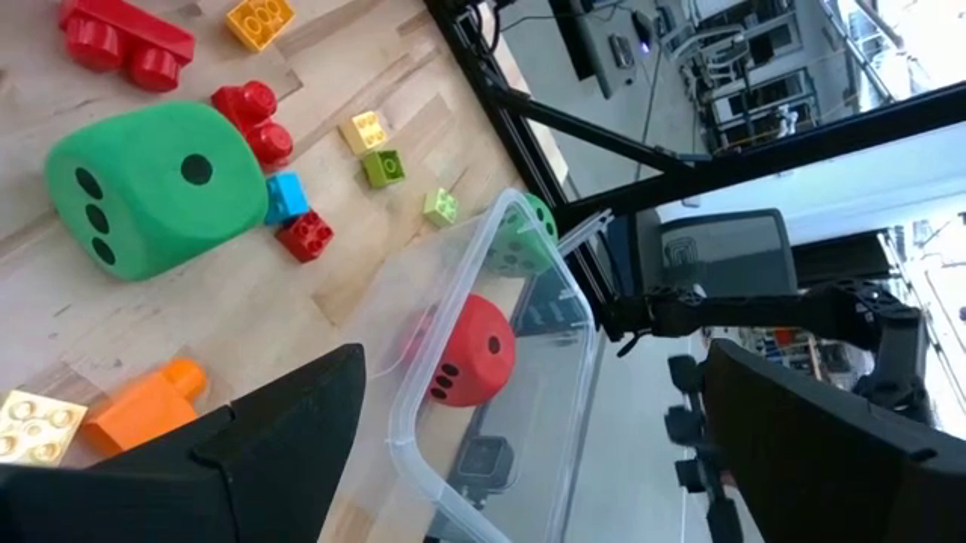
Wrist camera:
closer to camera: the red block at pixel x=246, y=104 or the green die at pixel x=156, y=181?
A: the green die
B: the red block
Answer: A
Does the green die at pixel x=156, y=181 measure wider than 80 millimeters across?
A: No
B: Yes
Answer: B
